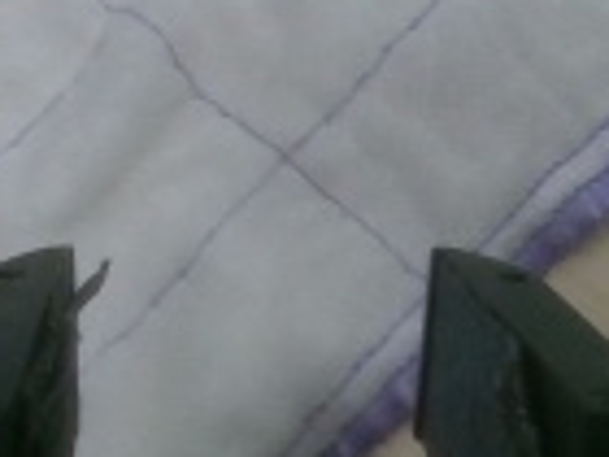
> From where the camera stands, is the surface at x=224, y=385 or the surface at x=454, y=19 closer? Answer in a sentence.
The surface at x=224, y=385 is closest.
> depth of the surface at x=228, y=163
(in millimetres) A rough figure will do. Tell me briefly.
Close to 158 mm.
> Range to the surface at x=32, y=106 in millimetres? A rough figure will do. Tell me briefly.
Close to 163 mm.
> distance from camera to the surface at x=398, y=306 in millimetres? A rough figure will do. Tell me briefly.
Close to 146 mm.
